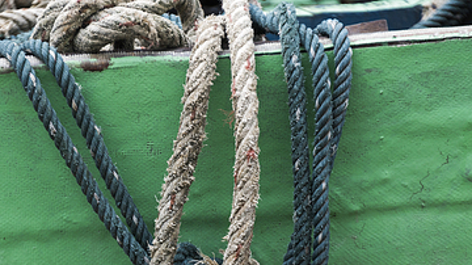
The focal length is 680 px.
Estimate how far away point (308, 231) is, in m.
0.720
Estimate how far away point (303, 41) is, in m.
0.728
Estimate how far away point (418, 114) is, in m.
0.758
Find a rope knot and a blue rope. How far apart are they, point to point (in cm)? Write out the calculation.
Rope knot: pixel (118, 17), depth: about 73.8 cm
Blue rope: pixel (71, 151), depth: about 70.5 cm
Difference across the image: about 15.3 cm
Depth difference = 73.8 - 70.5 = 3.3 cm
Distance = sqrt(difference across the image^2 + depth difference^2) = sqrt(15.3^2 + 3.3^2) = 15.7 cm
